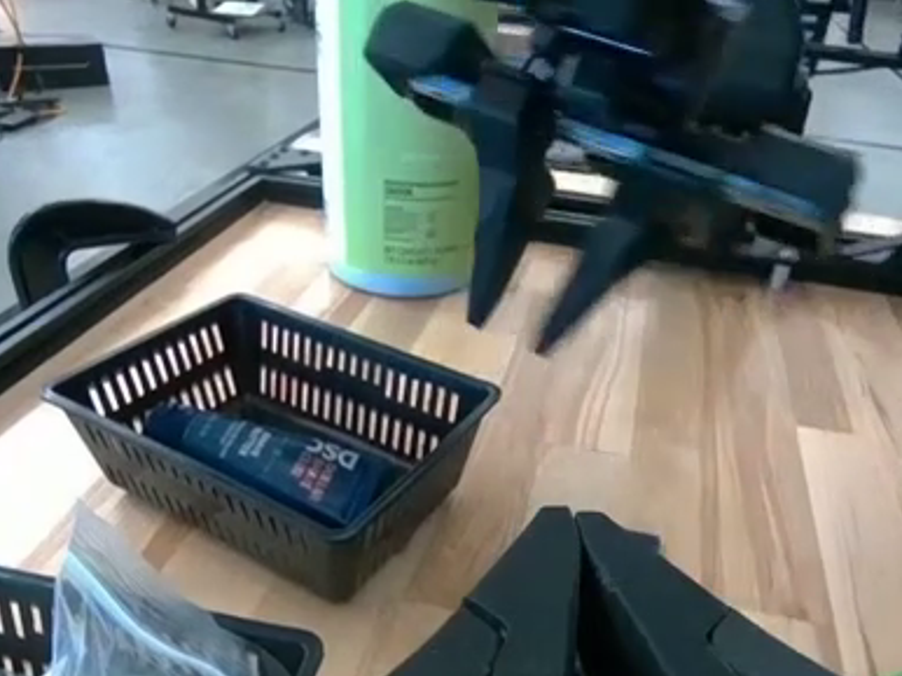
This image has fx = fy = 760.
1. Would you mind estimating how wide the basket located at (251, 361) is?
107 mm
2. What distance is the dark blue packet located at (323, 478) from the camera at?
307 mm
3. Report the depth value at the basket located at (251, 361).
378 mm
